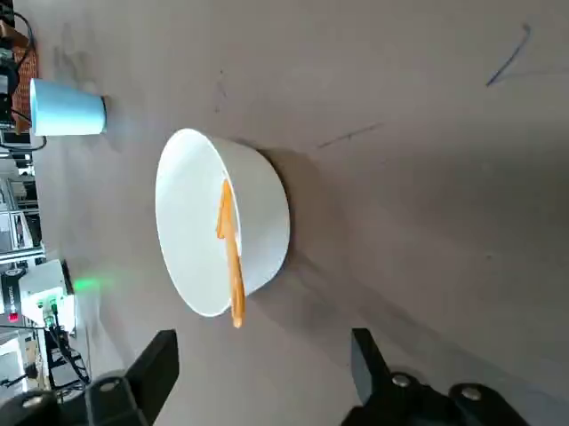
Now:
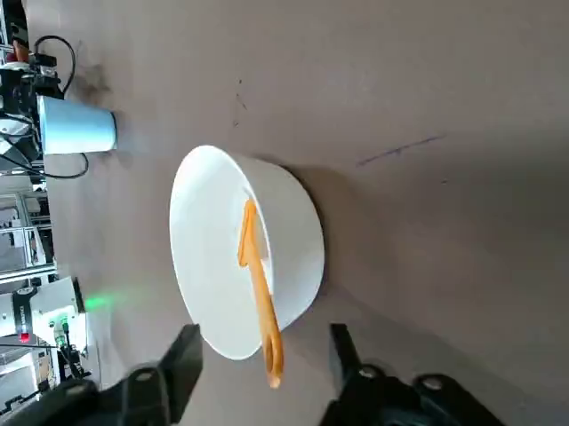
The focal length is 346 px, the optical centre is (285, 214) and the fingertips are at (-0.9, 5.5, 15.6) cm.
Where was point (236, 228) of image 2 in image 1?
[215, 206]
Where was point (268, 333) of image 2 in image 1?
[235, 286]
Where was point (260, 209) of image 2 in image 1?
[231, 186]
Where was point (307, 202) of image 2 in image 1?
[276, 182]
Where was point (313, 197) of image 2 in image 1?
[282, 177]
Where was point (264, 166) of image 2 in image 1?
[239, 148]
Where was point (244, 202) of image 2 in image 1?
[221, 182]
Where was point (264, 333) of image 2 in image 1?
[232, 288]
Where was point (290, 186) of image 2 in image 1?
[262, 167]
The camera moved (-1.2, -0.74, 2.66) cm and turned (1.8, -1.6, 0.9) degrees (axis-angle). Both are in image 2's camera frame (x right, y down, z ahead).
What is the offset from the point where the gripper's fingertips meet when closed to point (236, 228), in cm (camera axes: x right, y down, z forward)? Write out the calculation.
Match in image 1: (215, 206)
Lens distortion: small
Corrected for the turn = (215, 206) rotated by (-1.8, 1.6, -0.9) degrees = (225, 218)
Disparity in x = 225 - 236 = -11 px
Pixels from centre = 225 - 285 = -60 px
Depth = (focal length * move right - pixels from centre * move ahead) / disparity = (346 * (-1.2) - (-60) * 2.66) / (-11) = (-415.2 - (-159.6)) / (-11) = -255.6 / (-11) = 23.2 cm
Right of the camera = (x - centre x) * depth / focal length = (236 - 285) * 23.2 / 346 = -3.3 cm
Down from the camera = (y - centre y) * depth / focal length = (228 - 214) * 23.2 / 346 = 0.9 cm
From the fingertips = (right, down, depth) - fingertips = (-3.3, 0.9, 23.2) - (-0.9, 5.5, 15.6) = (-2.4, -4.6, 7.6) cm
If I closed now, would that point be between the fingertips? no
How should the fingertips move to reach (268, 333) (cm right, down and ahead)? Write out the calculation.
Match in image 1: (235, 286)
Lens distortion: small
Corrected for the turn = (235, 286) rotated by (-1.8, 1.6, -0.9) degrees = (246, 298)
Disparity in y = 298 - 333 = -35 px
Pixels from centre = 298 - 214 = 84 px
Depth = (focal length * move down - pixels from centre * move ahead) / disparity = (346 * (-0.74) - 84 * 2.66) / (-35) = (-256.04 - 223.44) / (-35) = -479.48 / (-35) = 13.7 cm
Right of the camera = (x - centre x) * depth / focal length = (268 - 285) * 13.7 / 346 = -0.7 cm
Down from the camera = (y - centre y) * depth / focal length = (333 - 214) * 13.7 / 346 = 4.7 cm
From the fingertips = (right, down, depth) - fingertips = (-0.7, 4.7, 13.7) - (-0.9, 5.5, 15.6) = (0.2, -0.8, -1.9) cm
If I closed now, would that point be between the fingertips? yes
